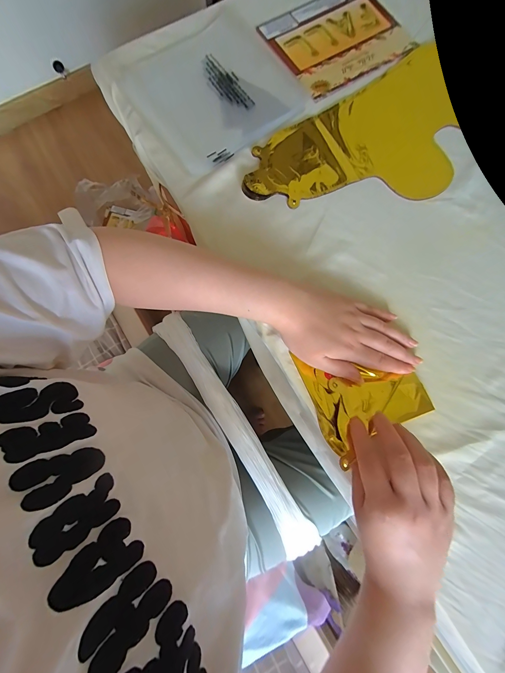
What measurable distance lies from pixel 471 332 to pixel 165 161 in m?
0.45

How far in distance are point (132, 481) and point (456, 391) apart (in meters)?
0.36

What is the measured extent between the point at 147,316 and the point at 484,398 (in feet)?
1.77

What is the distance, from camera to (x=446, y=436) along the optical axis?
31.7cm

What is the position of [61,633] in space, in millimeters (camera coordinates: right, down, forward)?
(-102, 158, 138)

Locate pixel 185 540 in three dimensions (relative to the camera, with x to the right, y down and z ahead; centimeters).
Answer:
(-6.0, 17.9, 23.4)

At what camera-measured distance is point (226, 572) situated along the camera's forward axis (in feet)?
0.86

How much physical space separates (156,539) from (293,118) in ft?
1.71

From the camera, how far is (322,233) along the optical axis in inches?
14.35

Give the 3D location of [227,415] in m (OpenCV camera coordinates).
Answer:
(-0.048, 0.144, 0.490)

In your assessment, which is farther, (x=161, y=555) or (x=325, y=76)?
(x=325, y=76)

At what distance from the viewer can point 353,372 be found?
31.4 cm

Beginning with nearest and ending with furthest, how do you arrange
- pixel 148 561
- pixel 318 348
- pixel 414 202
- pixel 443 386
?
pixel 148 561
pixel 318 348
pixel 443 386
pixel 414 202

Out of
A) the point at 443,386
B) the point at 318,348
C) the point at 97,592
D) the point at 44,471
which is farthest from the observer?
the point at 443,386

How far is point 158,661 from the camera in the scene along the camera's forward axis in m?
0.17

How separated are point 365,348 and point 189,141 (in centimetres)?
35.8

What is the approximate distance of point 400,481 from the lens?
0.24 meters

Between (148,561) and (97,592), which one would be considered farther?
(148,561)

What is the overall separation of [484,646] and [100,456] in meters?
0.41

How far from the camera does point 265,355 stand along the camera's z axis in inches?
18.54

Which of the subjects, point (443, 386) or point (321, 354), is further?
point (443, 386)

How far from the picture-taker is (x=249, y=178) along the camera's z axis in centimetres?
36.6

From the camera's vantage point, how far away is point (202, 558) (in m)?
0.23
